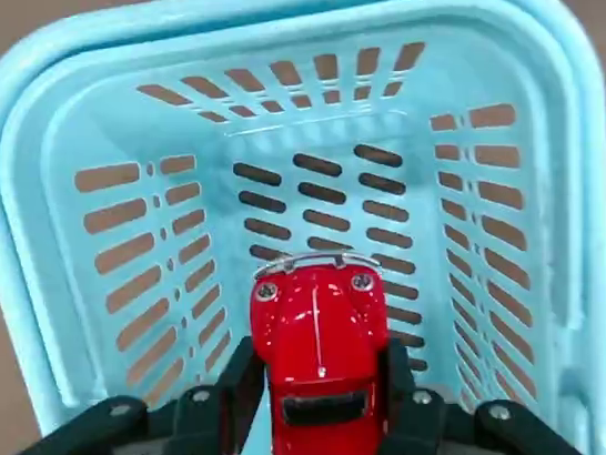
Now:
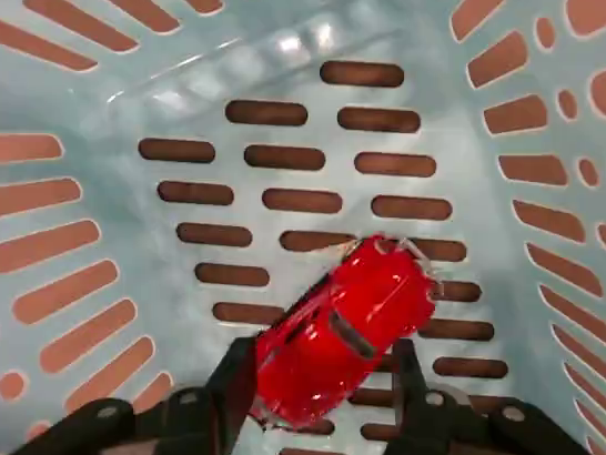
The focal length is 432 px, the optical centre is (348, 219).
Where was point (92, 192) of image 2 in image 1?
[205, 191]
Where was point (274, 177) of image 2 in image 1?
[313, 202]
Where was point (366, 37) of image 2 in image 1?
[386, 135]
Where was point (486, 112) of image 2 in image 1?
[442, 199]
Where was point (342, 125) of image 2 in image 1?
[360, 182]
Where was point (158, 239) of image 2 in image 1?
[234, 224]
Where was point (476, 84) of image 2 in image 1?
[440, 183]
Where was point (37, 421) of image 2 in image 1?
[183, 315]
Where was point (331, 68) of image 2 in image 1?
[361, 148]
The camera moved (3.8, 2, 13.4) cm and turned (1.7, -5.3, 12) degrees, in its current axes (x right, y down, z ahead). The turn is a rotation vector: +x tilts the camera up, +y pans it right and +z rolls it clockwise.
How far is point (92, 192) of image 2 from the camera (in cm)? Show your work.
Same point in image 1: (205, 191)
Lens distortion: small
Without the rotation = (205, 191) rotated by (-1.7, 5.3, -12) degrees = (247, 230)
Disparity in x = 247 − 92 = 155 px
Pixels from centre = 247 − 348 = -101 px
Depth = (focal length × move right − pixels from centre × move ahead) ÷ disparity = (432 × 3.8 − (-101) × 13.4) ÷ 155 = (1641.6 − (-1353.4)) ÷ 155 = 2995 ÷ 155 = 19.3 cm
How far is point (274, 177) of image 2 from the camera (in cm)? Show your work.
Same point in image 1: (313, 202)
Lens distortion: small
Without the rotation = (313, 202) rotated by (-1.7, 5.3, -12) degrees = (351, 218)
Disparity in x = 351 − 274 = 77 px
Pixels from centre = 351 − 348 = 3 px
Depth = (focal length × move right − pixels from centre × move ahead) ÷ disparity = (432 × 3.8 − 3 × 13.4) ÷ 77 = (1641.6 − 40.2) ÷ 77 = 1601.4 ÷ 77 = 20.8 cm
